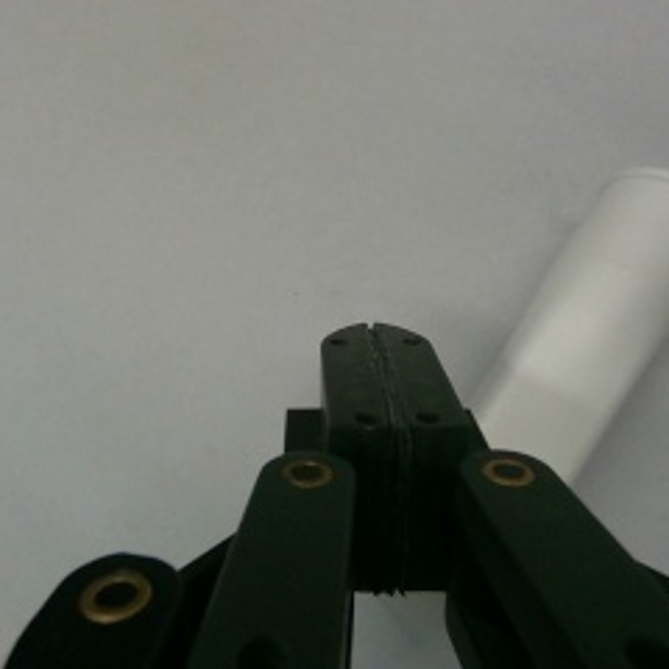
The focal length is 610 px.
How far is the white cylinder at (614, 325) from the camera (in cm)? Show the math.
True span: about 2.3 cm
Edge pixels: (544, 278), (655, 353)
Span in pixels = sqrt((655 - 544)^2 + (353 - 278)^2) = 134 px
Distance = focal length * true span / span in pixels = 610 * 2.3 / 134 = 10.5 cm
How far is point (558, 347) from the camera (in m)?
0.10
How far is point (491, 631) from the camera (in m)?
0.06
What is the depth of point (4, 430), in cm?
14.5
